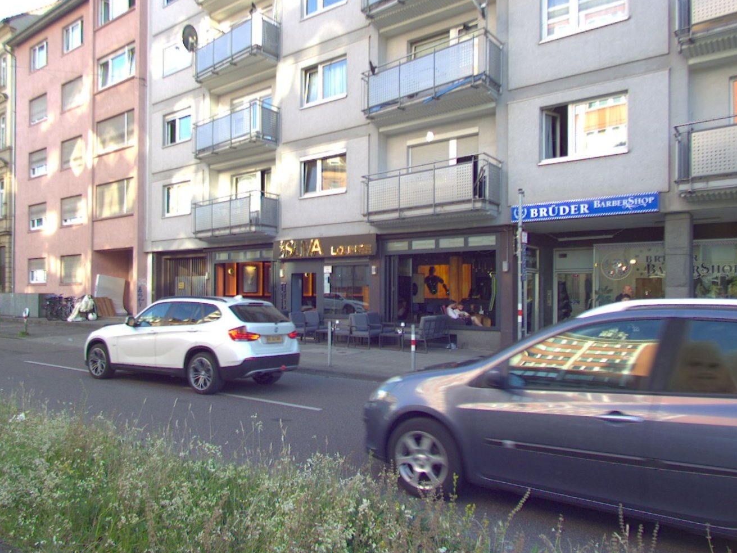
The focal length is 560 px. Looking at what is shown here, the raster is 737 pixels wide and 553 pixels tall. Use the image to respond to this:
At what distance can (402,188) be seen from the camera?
48.6 feet

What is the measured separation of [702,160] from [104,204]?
22.3 m

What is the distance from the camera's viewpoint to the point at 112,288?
25203 mm

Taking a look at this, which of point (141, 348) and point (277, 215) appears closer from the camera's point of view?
point (141, 348)

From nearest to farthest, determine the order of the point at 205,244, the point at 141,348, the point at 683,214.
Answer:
1. the point at 141,348
2. the point at 683,214
3. the point at 205,244

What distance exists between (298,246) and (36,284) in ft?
63.7

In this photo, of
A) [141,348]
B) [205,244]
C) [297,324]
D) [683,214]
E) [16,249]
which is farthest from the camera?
[16,249]

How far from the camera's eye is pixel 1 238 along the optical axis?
100 ft

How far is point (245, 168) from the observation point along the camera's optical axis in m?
20.0

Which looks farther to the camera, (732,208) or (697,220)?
(697,220)

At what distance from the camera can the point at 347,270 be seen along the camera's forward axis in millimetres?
17133

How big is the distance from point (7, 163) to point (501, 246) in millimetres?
29419

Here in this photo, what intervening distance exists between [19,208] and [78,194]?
6579mm

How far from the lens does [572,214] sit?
1316 centimetres

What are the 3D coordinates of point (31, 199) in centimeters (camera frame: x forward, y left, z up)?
(2895, 1848, 410)

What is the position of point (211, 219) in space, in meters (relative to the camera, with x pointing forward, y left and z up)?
(19.06, 5.48, 1.94)

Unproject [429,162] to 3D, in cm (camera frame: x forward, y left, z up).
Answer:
(1611, -166, 312)

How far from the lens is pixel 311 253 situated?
17493 millimetres

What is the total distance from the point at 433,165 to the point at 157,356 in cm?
975

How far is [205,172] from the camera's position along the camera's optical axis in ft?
67.3

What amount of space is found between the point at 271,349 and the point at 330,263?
9542 millimetres

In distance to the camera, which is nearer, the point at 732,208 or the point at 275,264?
the point at 732,208

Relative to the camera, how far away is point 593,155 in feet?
42.9
